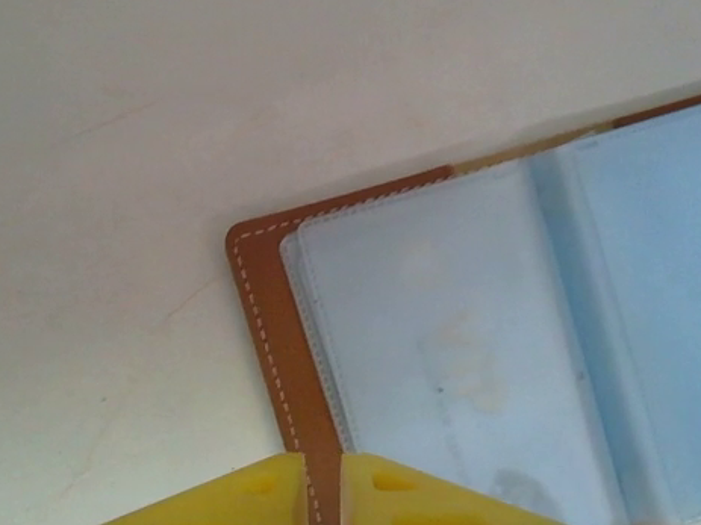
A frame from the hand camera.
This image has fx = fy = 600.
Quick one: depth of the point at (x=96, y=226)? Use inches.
Depth: 5.4in.
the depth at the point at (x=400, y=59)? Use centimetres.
I'd say 14.9cm.
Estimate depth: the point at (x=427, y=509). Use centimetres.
Depth: 7.2cm.
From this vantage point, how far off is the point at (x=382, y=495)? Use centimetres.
It's roughly 7.5cm from the lens.
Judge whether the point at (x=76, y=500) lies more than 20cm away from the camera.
No
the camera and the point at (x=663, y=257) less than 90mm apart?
No
